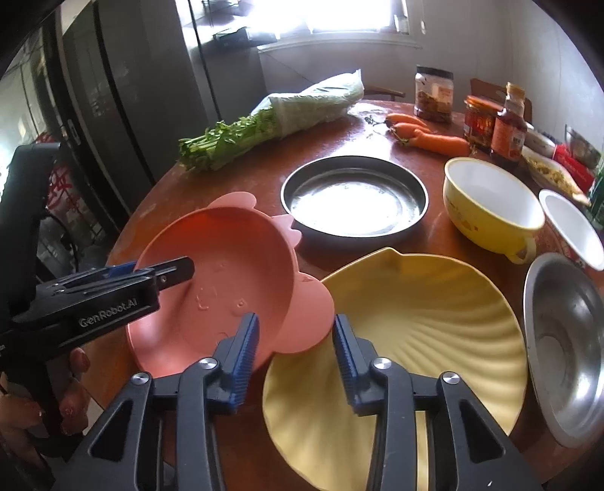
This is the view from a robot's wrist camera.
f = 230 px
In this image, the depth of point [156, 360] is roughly 12.2 centimeters.
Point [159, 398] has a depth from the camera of 6.1 centimeters.
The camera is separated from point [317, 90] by 37.9 centimeters.
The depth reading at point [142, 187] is 107.8 centimeters.
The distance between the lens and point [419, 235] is 18.5 centimeters.
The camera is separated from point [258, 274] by 16.2 centimeters.
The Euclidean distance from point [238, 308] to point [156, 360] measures 7.0 centimeters.
